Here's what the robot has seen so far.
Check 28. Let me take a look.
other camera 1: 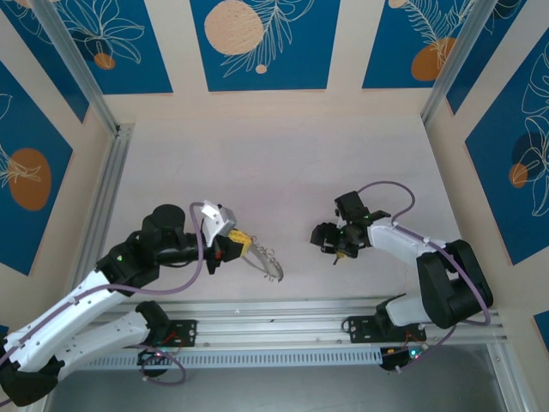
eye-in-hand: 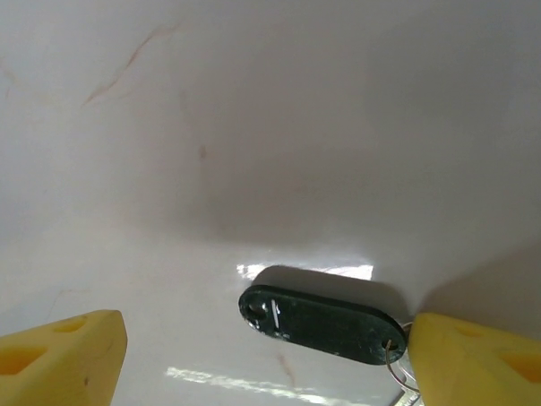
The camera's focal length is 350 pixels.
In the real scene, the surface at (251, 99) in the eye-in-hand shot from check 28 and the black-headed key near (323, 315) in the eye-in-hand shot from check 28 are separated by 6 cm, point to point.
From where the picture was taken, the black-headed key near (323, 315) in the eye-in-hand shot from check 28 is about 10 cm away.
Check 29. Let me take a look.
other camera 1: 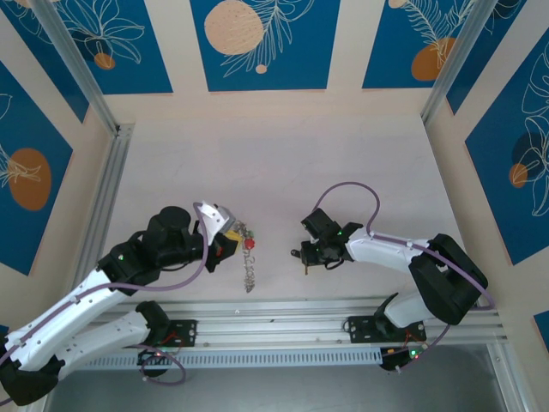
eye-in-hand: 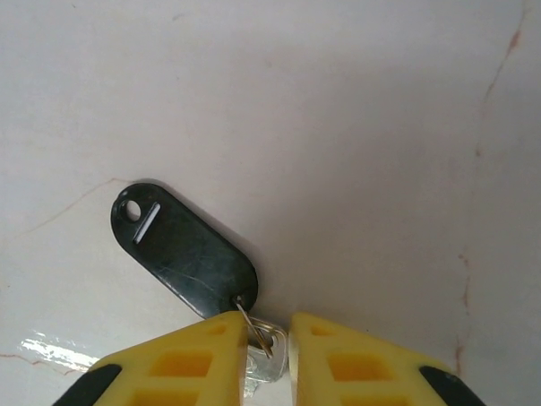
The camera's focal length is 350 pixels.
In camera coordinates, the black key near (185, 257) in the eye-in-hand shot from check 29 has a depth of 10 cm.
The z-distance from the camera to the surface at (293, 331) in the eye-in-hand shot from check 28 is 10 cm.
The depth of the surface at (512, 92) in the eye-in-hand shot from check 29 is 7 cm.
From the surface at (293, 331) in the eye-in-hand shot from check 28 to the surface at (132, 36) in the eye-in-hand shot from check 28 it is 10 cm.
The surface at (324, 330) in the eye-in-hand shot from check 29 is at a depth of 8 cm.
